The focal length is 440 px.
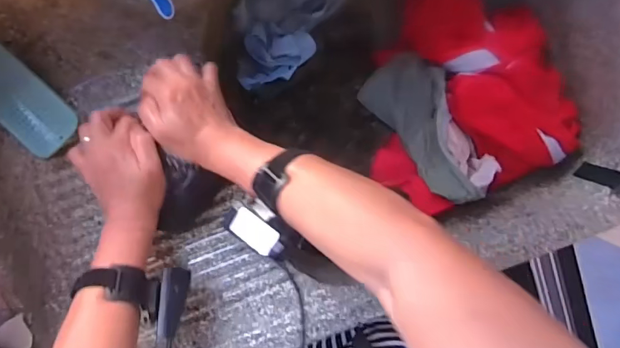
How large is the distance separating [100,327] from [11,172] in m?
0.263

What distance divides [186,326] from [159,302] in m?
0.118

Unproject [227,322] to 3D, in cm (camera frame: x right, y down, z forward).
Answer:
(-10.1, 18.0, 53.7)

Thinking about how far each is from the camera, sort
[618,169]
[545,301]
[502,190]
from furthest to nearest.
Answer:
[545,301] > [502,190] > [618,169]

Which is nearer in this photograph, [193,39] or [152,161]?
[152,161]

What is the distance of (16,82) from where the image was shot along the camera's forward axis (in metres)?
0.480

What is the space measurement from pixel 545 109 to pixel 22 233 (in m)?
0.696

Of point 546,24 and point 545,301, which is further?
point 545,301

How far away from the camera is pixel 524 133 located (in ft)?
2.062

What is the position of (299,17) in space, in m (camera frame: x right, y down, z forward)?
(-0.015, -0.223, 0.614)

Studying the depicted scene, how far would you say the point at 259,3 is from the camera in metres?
0.586

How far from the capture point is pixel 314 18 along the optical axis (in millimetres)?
615

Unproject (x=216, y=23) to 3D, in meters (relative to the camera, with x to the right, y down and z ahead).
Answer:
(-0.128, -0.205, 0.580)

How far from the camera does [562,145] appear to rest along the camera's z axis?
0.628 metres

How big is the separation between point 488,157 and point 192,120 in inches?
16.30

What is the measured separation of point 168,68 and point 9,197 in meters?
0.248

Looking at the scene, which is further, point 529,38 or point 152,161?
point 529,38

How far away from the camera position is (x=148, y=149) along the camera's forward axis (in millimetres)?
450

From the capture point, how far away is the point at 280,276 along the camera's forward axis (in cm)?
54.6

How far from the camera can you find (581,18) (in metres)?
0.602

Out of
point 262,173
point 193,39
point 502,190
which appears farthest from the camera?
point 502,190

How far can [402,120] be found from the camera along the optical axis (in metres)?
0.619

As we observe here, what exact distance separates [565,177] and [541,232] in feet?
0.412
